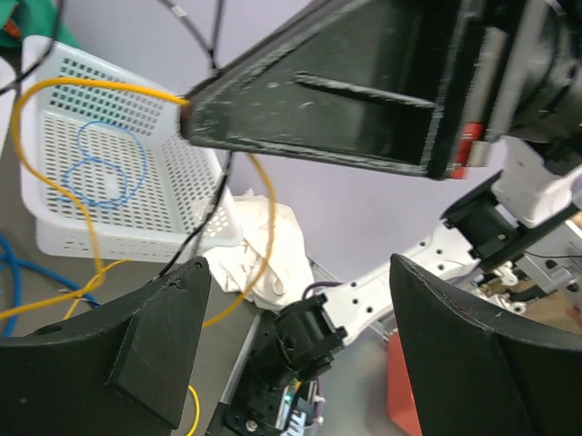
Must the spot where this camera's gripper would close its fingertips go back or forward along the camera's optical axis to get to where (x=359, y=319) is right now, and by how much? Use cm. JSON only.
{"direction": "forward", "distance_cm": 26.7}

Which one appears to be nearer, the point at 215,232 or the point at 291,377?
the point at 291,377

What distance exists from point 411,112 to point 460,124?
0.055 feet

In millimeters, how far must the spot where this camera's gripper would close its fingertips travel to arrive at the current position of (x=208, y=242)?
325

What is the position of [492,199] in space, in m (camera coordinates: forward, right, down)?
(0.440, 0.245, -0.024)

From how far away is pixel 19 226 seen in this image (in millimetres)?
409

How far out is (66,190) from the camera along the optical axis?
475 millimetres

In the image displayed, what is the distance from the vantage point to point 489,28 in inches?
4.18

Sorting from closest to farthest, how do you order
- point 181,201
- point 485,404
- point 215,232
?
point 485,404 → point 215,232 → point 181,201

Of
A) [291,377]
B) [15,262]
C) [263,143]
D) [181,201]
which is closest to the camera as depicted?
[263,143]

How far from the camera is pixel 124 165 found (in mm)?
585

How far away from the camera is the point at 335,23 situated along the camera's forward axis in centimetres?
10.4

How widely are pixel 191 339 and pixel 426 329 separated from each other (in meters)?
0.078

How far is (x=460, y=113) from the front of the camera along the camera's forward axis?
113 millimetres

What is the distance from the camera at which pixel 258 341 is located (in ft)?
1.738

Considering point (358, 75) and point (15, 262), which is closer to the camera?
point (358, 75)

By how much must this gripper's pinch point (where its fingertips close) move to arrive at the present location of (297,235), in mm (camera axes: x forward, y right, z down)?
(519, 3, 13)

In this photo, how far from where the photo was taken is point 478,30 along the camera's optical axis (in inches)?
4.28

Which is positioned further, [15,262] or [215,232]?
[215,232]

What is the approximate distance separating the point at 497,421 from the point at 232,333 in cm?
48.3

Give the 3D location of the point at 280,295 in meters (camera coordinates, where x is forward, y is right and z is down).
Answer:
(0.559, -0.024, 0.121)

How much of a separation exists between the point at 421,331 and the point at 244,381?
1.341 ft

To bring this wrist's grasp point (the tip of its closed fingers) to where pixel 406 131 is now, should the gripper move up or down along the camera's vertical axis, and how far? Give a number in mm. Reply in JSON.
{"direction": "up", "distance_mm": 50}

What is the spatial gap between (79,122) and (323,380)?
0.582 m

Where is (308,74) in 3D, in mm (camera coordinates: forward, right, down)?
(106, 4, -43)

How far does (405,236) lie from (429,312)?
0.645 meters

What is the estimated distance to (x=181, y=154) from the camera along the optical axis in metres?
0.629
